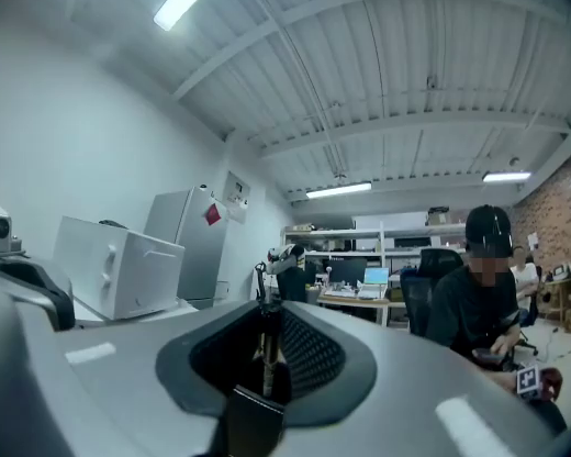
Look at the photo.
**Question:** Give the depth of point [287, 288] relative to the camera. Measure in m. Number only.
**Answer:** 1.57

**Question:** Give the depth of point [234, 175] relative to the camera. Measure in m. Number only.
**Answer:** 2.17

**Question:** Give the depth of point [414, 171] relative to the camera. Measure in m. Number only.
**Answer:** 2.67

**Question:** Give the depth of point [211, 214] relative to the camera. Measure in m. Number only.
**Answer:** 1.32

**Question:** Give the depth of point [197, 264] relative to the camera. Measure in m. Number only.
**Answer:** 1.18

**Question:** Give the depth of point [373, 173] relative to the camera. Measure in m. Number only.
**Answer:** 2.93

